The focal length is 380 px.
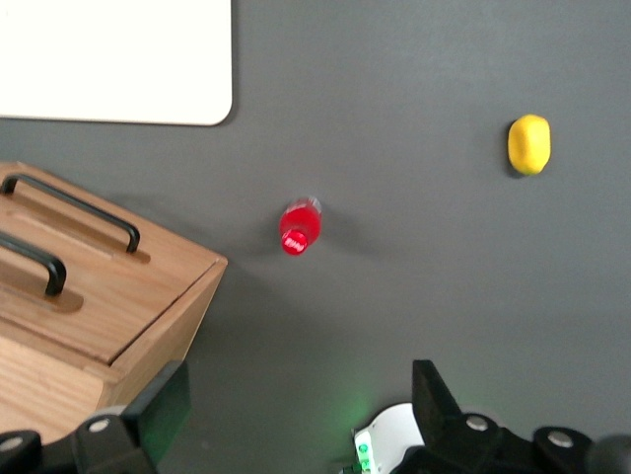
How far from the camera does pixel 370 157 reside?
56.0 cm

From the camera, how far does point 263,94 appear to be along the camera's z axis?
0.539m

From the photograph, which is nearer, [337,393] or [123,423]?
[123,423]

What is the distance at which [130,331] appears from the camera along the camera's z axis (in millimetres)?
329

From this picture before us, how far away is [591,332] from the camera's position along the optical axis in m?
0.629

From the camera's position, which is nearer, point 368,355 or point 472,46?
point 472,46

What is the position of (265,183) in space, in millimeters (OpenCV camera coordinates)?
(-82, -81, 569)

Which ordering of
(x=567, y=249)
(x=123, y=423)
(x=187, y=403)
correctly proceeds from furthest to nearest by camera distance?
(x=567, y=249)
(x=187, y=403)
(x=123, y=423)

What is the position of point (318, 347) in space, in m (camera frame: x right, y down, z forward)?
(-0.002, 0.183, 0.634)

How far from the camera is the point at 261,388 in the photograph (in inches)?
25.72

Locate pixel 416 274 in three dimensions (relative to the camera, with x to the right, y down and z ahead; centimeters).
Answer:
(15.3, 5.8, 60.3)

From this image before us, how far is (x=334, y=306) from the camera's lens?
2.023ft

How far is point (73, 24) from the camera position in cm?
51.6

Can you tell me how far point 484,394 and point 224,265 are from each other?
0.496 meters

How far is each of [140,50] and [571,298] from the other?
2.482ft

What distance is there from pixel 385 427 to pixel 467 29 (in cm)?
62.5

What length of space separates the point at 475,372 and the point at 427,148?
1.275 feet

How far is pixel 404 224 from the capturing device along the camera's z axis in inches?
23.01

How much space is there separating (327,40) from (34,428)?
529mm

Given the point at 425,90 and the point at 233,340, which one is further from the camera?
the point at 233,340

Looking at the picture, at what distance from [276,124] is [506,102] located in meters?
0.332

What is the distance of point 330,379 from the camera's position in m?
0.649

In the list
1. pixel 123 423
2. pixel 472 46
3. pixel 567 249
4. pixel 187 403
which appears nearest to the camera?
pixel 123 423
